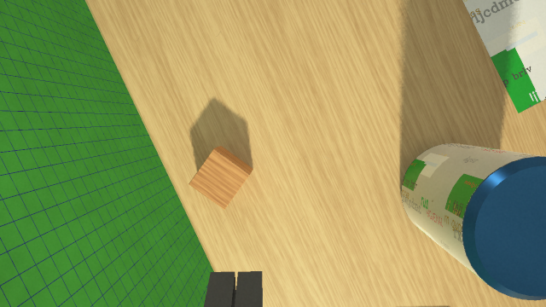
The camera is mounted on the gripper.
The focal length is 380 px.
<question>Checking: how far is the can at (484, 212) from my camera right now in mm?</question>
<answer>187 millimeters</answer>
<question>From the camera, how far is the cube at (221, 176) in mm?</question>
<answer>269 millimeters</answer>
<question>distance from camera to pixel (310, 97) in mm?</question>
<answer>294 millimeters</answer>
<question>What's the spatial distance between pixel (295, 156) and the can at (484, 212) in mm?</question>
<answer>143 millimeters</answer>
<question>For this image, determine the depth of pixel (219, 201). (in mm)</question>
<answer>271 millimeters</answer>
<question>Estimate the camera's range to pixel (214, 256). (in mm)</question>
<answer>307 millimeters</answer>
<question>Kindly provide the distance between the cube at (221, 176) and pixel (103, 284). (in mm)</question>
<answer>242 millimeters</answer>
